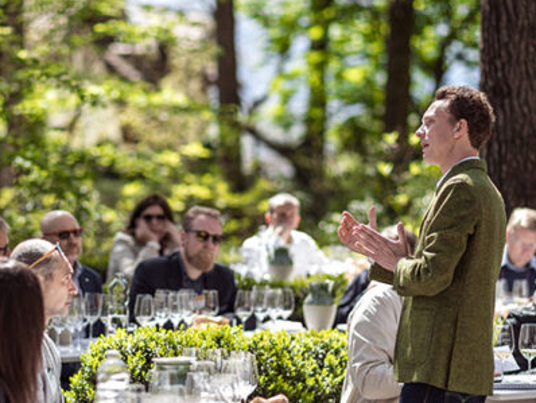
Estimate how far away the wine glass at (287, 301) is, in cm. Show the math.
Endpoints: (287, 286), (285, 320)
Actual span ≈ 22.3 cm
Span in pixels = √((287 − 285)² + (320 − 286)²) = 34 px
Focal length ≈ 1120 px
Distance = focal length × actual span / span in pixels = 1120 × 22.3 / 34 = 734.6 cm
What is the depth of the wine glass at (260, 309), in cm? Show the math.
Endpoints: (257, 285), (256, 328)
Actual span ≈ 28.5 cm
Span in pixels = √((257 − 256)² + (328 − 285)²) = 43 px
Distance = focal length × actual span / span in pixels = 1120 × 28.5 / 43 = 742.3 cm
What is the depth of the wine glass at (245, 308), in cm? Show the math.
Endpoints: (242, 289), (244, 328)
Actual span ≈ 26.2 cm
Span in pixels = √((244 − 242)² + (328 − 289)²) = 39 px
Distance = focal length × actual span / span in pixels = 1120 × 26.2 / 39 = 752.4 cm
